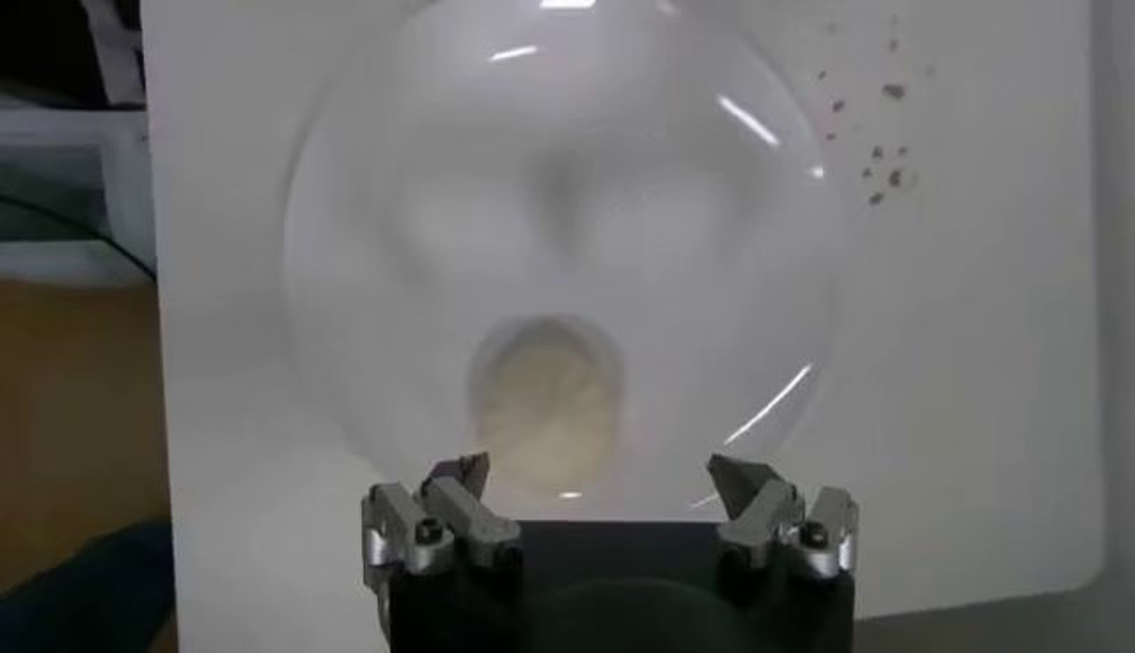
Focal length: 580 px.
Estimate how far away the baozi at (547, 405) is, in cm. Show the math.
Physical span ≈ 10.3 cm
Edge pixels: (547, 318), (547, 495)
Apparent span = 495 − 318 = 177 px
Distance = focal length × physical span ÷ apparent span = 580 × 10.3 ÷ 177 = 33.8 cm
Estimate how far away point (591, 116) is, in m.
0.339
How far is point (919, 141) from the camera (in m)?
0.379
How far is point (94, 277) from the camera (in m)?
0.816
